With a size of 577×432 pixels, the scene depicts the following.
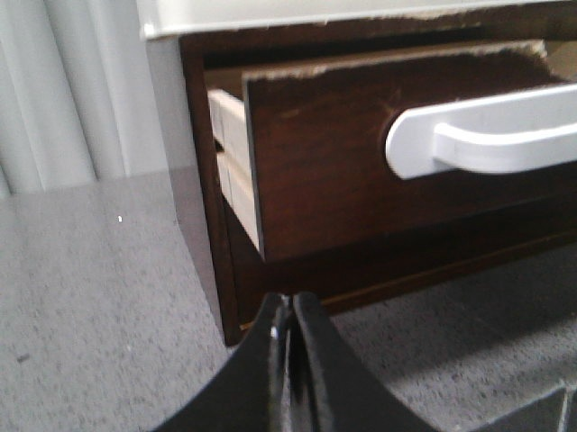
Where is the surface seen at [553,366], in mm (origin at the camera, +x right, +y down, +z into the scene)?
(161, 103, 274)

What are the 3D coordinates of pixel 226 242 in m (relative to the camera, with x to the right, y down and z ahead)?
(-0.039, 0.028, 0.281)

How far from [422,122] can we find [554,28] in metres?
0.236

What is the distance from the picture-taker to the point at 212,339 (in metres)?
0.322

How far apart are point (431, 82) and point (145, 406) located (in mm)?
242

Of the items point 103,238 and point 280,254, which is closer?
point 280,254

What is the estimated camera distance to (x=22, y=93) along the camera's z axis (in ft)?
2.101

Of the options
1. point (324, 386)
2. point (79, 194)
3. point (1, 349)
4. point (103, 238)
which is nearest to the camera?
point (324, 386)

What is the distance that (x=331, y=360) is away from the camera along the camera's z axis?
8.0 cm

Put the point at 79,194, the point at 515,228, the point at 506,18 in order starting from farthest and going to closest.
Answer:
1. the point at 79,194
2. the point at 515,228
3. the point at 506,18

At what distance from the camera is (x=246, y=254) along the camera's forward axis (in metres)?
0.288

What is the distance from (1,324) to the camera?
14.37 inches

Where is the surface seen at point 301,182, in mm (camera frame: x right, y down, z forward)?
(5, -6, 175)

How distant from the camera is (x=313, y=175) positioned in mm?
175

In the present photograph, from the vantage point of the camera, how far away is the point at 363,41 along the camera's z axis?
275 millimetres

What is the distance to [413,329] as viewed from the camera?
315mm

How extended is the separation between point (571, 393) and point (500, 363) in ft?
0.129

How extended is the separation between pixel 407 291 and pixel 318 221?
0.646 feet

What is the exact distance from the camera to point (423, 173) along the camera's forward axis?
18.7 centimetres

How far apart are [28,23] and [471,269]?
63.7cm

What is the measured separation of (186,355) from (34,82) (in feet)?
1.702

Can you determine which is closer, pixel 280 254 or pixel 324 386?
pixel 324 386
